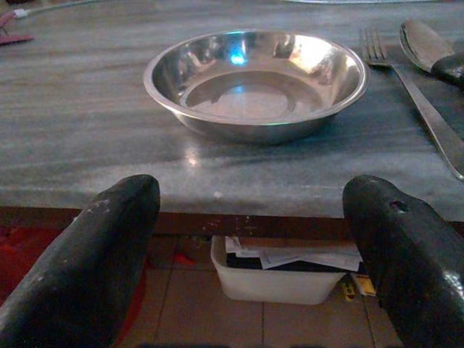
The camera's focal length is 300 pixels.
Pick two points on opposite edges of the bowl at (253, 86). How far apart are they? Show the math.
True size ≈ 13.5 cm
Opposite edges: (143, 79), (362, 93)
Apparent size = √((362 − 143)² + (93 − 79)²) = 219 px
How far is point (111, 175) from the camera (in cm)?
16.9
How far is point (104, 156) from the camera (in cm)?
18.2
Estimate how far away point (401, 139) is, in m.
0.182
